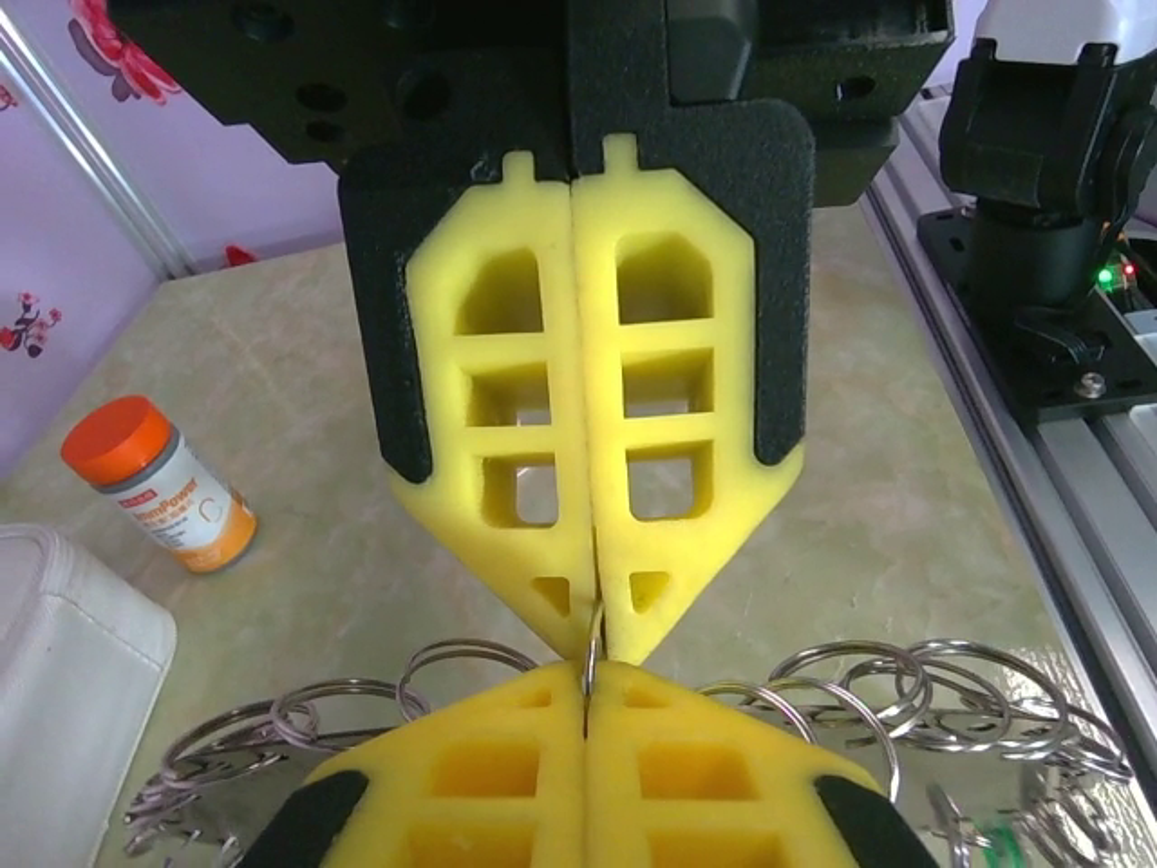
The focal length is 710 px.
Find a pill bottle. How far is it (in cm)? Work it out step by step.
Pixel: (127, 451)
Opposite edges: (90, 414), (236, 560)
Size in pixels = √((236 − 90)² + (560 − 414)²) = 206 px
Real size ≈ 11.6 cm
Distance = focal length × real size / size in pixels = 710 × 11.6 / 206 = 40.0 cm
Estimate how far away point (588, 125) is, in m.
0.08
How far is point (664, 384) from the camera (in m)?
0.10
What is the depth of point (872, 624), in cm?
31.3
